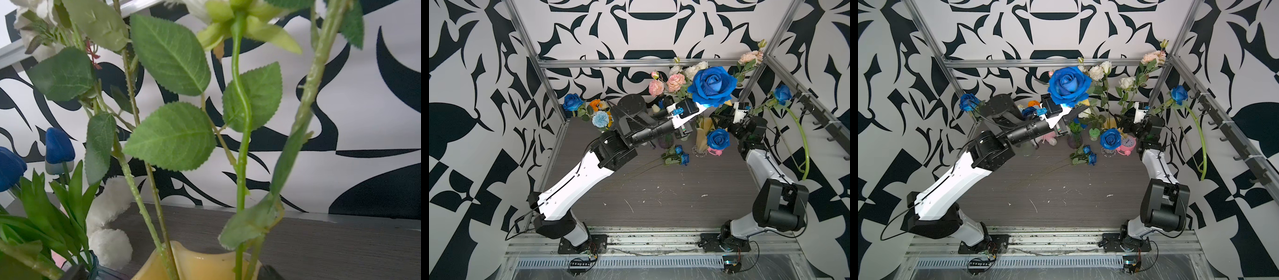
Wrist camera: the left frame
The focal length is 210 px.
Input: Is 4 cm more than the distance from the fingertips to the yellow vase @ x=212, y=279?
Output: No
